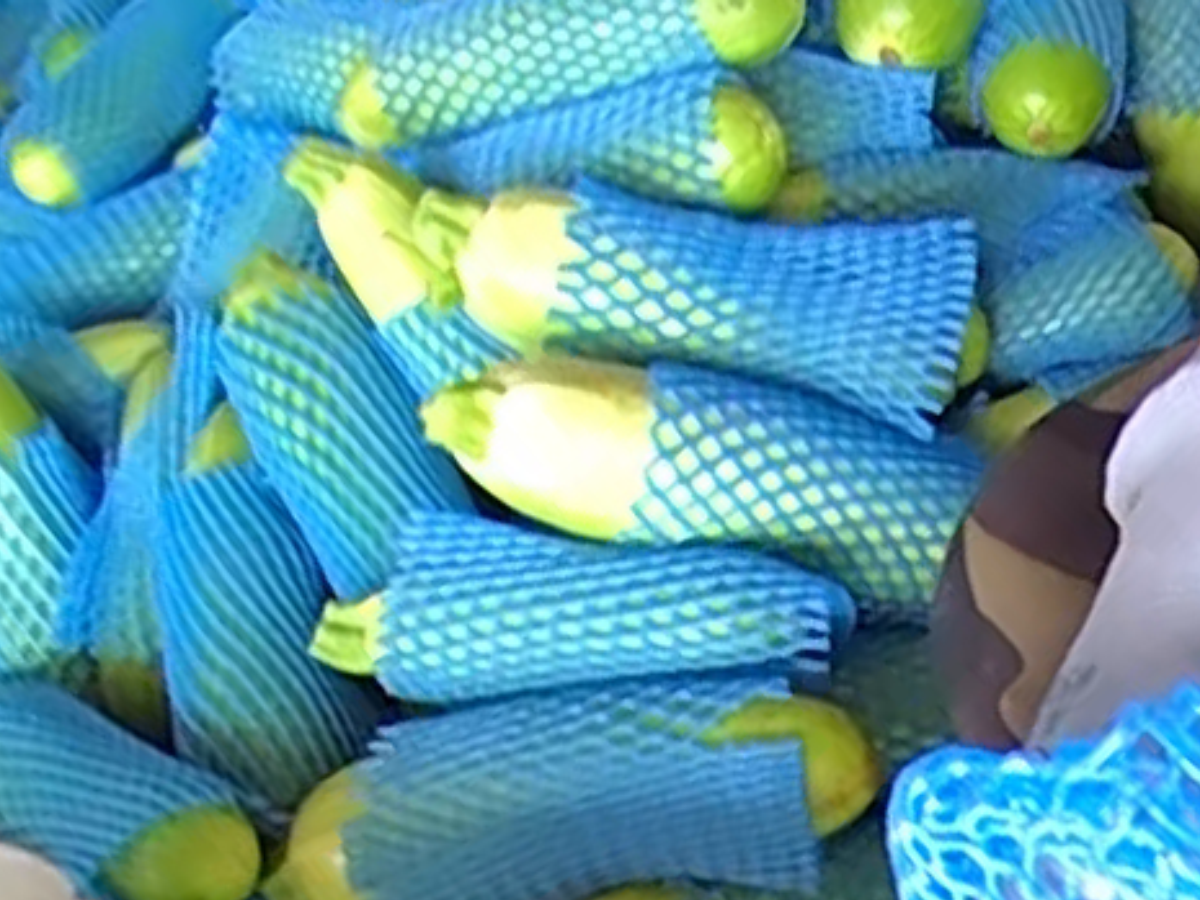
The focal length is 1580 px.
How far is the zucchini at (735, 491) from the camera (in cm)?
60.2
